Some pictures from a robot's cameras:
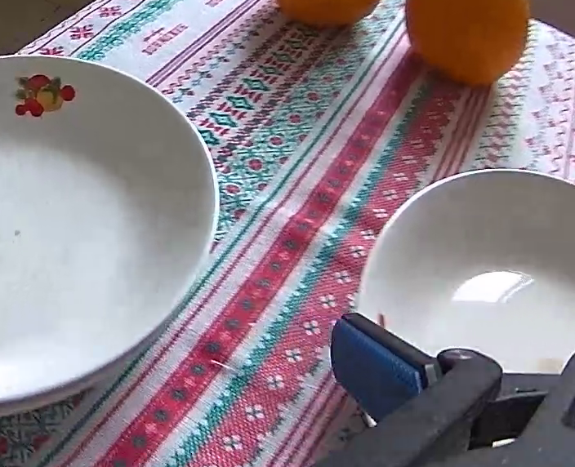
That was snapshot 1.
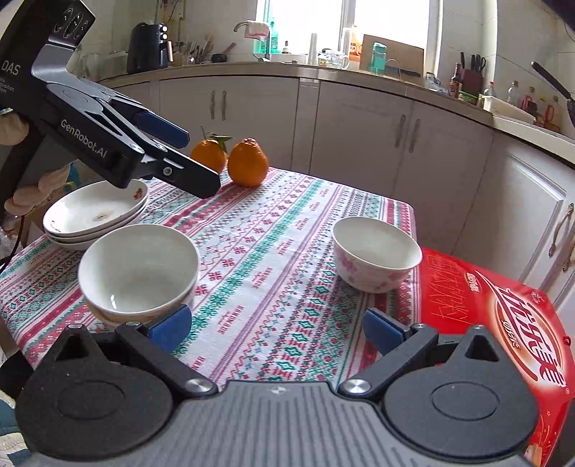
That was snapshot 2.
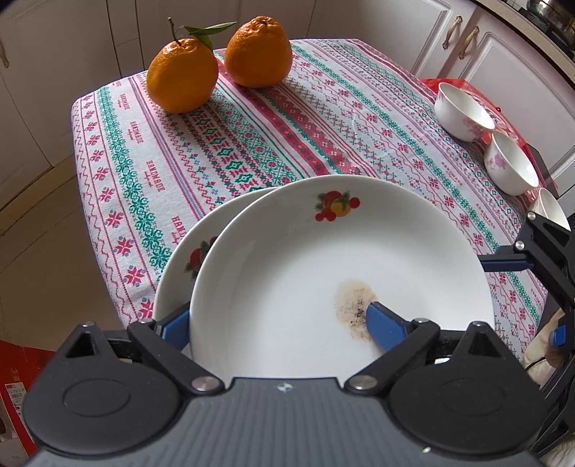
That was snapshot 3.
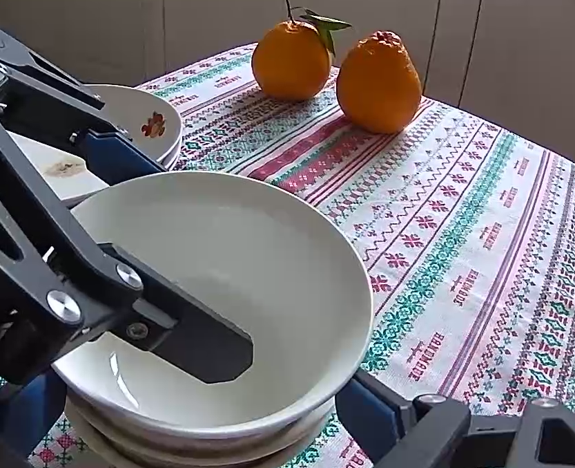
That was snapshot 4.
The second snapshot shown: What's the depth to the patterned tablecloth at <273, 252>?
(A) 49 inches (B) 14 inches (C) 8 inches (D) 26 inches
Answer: B
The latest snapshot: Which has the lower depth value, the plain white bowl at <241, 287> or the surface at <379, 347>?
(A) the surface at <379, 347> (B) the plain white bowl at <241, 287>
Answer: B
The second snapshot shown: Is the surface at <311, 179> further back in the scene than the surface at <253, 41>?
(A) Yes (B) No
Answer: B
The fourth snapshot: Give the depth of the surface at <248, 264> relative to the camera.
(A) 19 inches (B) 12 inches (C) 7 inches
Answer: C
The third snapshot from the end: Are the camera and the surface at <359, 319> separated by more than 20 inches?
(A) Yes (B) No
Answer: B
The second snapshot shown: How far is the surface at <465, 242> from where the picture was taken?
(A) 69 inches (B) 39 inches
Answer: B
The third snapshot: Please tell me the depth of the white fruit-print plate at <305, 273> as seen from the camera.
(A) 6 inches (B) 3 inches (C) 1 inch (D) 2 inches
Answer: A
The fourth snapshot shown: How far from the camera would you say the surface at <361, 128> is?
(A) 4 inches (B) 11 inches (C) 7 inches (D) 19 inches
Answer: D
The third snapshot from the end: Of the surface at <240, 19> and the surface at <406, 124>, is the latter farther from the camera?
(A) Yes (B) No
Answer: B
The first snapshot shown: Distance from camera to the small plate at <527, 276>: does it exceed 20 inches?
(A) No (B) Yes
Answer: A
